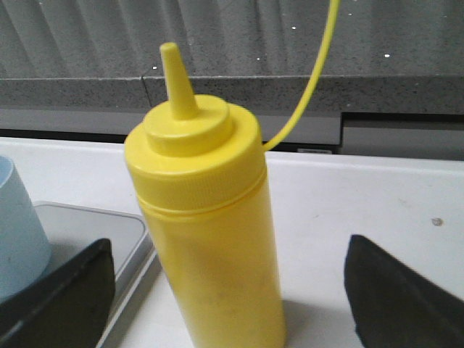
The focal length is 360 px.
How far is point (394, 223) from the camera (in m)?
0.313
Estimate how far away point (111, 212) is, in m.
0.321
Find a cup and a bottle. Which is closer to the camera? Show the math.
Cup: pixel (25, 246), depth ≈ 24.8 cm
Bottle: pixel (196, 159), depth ≈ 14.0 cm
Depths: 14.0 < 24.8
Closer to the camera: bottle
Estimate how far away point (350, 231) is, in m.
0.312
